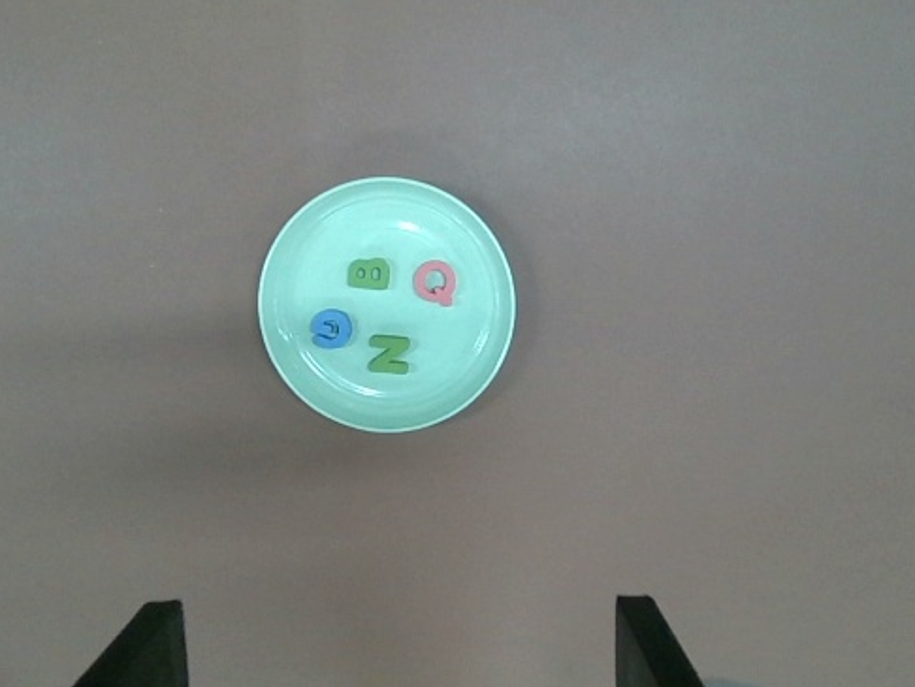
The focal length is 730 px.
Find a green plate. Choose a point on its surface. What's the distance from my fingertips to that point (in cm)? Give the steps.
Where the fingertips would meet: at (400, 610), depth ≈ 16.4 cm
Green plate: at (388, 290), depth ≈ 58.1 cm
Ahead = object depth - fingertip depth = 58.1 - 16.4 = 41.7 cm
Right of the fingertips ≈ -3.7 cm
Down from the fingertips ≈ -10.3 cm
Straight-line distance = √(ahead² + right² + down²) = √(41.7² + (-3.7)² + (-10.3)²) = 43.1 cm
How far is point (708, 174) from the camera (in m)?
0.564
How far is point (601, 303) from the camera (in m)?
0.584
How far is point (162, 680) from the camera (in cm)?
13.8
